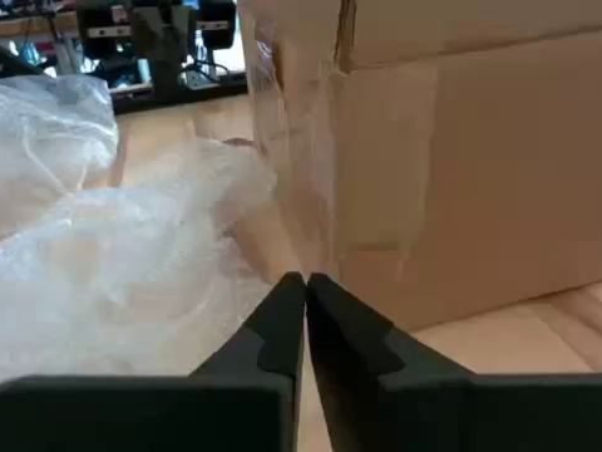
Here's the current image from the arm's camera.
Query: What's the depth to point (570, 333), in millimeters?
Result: Approximately 247 millimeters
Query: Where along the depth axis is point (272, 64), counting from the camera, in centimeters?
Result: Approximately 25.8 centimeters
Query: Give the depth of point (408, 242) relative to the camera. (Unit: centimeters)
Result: Approximately 20.9 centimeters
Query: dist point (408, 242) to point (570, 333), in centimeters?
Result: Approximately 12.4 centimeters
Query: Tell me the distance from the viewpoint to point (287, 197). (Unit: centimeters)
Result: Approximately 30.7 centimeters
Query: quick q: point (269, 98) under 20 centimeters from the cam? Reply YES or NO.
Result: NO
